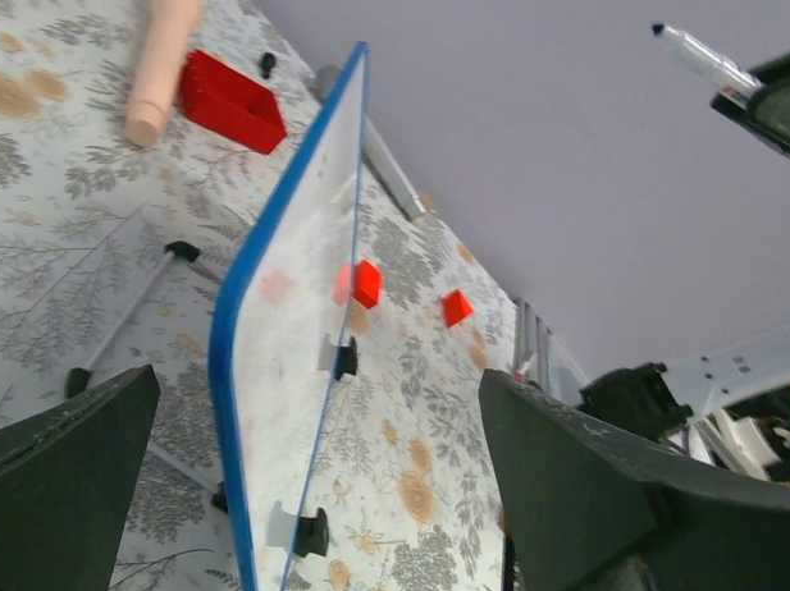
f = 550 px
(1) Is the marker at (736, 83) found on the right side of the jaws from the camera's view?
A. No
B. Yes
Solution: B
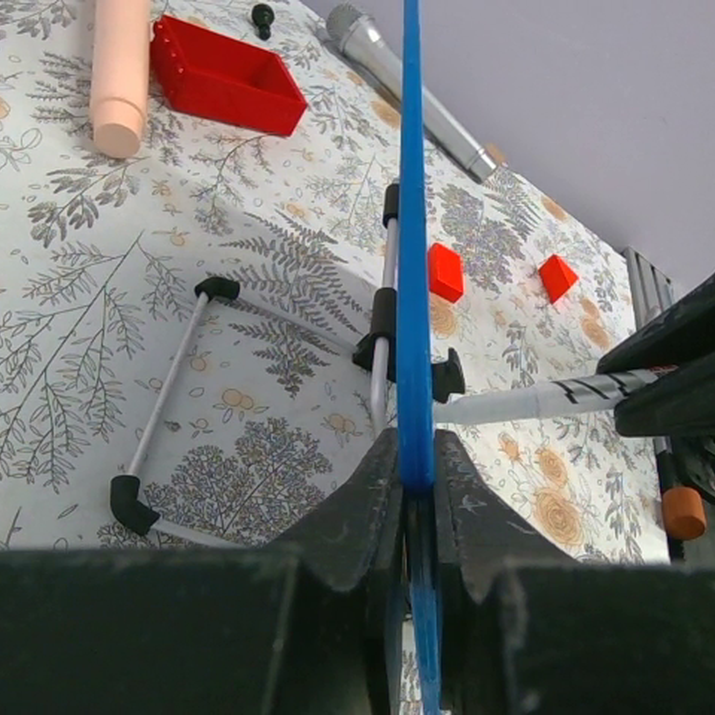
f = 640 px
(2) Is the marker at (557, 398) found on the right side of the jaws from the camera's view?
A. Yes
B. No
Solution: A
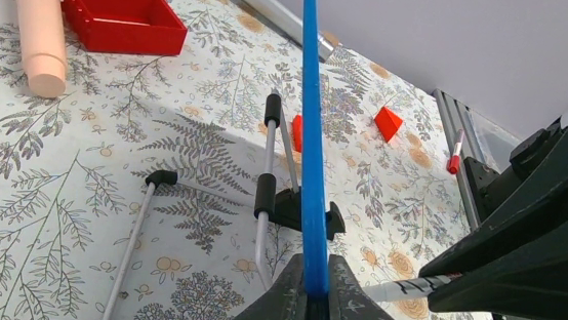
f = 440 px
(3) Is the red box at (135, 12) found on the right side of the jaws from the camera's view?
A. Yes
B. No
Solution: B
